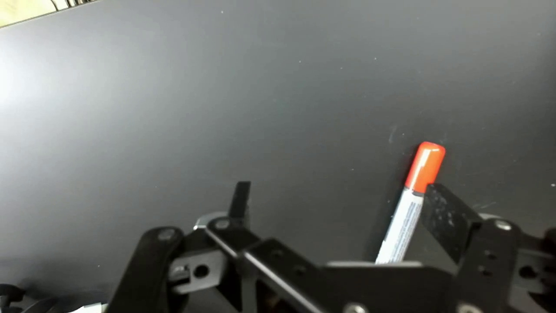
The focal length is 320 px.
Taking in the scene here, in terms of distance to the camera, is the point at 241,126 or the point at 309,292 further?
the point at 241,126

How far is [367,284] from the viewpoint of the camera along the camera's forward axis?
8.7 centimetres

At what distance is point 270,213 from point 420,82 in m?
0.155

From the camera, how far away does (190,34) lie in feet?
0.796

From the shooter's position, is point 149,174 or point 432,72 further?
point 149,174

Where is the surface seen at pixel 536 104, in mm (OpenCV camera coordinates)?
(187, -39, 232)

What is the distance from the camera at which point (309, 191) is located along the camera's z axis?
0.262 m

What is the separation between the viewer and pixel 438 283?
89mm

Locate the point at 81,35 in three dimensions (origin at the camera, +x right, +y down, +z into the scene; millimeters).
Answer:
(-155, -96, 250)

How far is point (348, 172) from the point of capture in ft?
0.839

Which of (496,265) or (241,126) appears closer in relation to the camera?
(496,265)

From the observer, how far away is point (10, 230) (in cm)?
29.7

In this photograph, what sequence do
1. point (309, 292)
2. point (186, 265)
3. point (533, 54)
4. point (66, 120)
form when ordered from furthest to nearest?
point (66, 120)
point (533, 54)
point (186, 265)
point (309, 292)

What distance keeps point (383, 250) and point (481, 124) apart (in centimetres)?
12.1

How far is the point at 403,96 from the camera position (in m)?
0.239

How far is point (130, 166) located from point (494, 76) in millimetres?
293

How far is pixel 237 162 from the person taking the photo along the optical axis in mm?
262

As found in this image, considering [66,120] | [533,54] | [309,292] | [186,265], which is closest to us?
[309,292]

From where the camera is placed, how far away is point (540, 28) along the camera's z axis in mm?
221

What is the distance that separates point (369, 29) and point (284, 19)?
62 mm

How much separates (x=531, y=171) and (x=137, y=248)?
0.276m

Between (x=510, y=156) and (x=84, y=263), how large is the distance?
1.228 feet

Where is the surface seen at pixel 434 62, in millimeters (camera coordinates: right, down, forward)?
(113, -69, 232)
